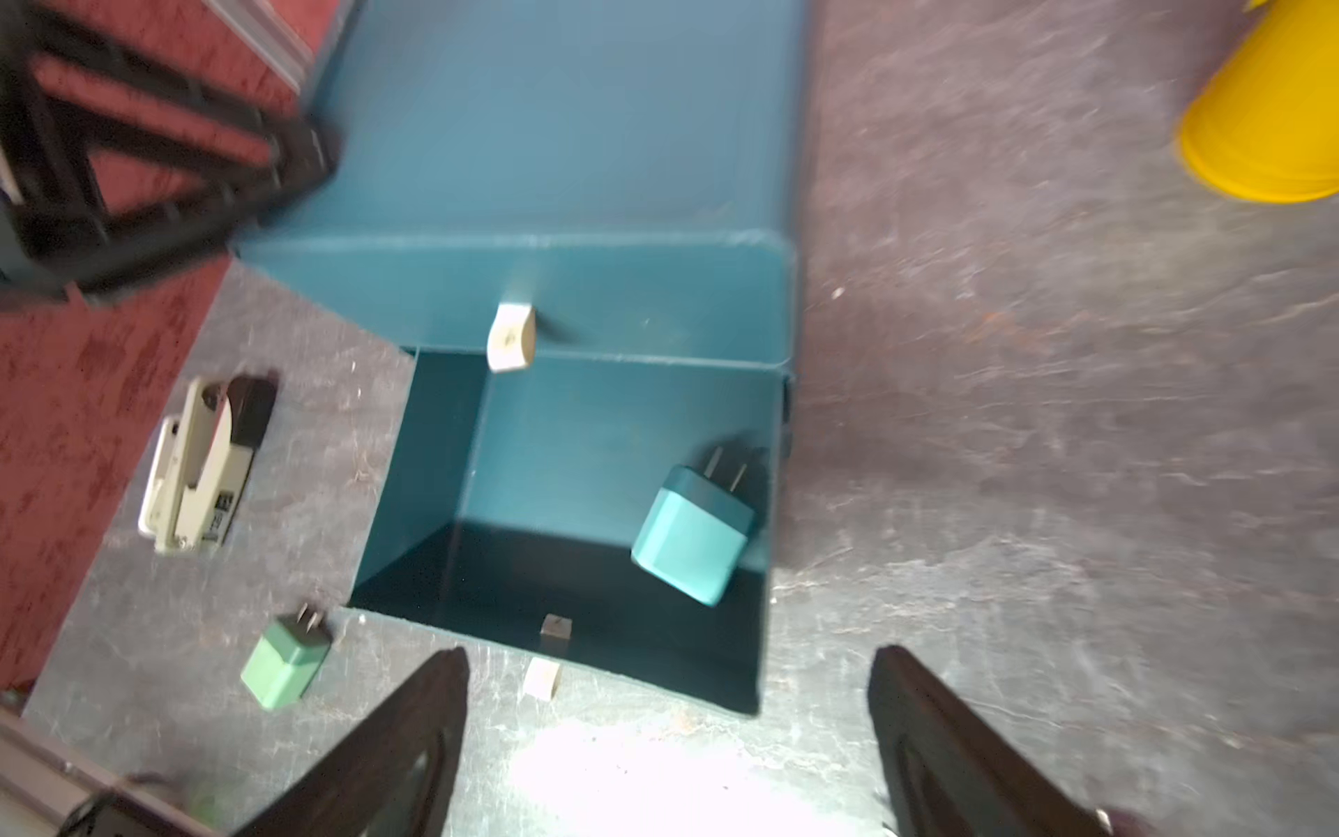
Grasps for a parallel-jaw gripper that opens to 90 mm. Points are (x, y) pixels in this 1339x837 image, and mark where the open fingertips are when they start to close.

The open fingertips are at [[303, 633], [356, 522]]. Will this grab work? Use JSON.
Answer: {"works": false, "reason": "finger_hits_object"}

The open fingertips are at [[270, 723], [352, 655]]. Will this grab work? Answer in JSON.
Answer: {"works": false, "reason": "slips"}

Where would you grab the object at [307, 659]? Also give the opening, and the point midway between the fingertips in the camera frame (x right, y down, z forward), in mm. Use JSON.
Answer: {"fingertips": [[289, 603], [333, 670]], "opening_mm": 69, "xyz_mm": [-268, 161, 358]}

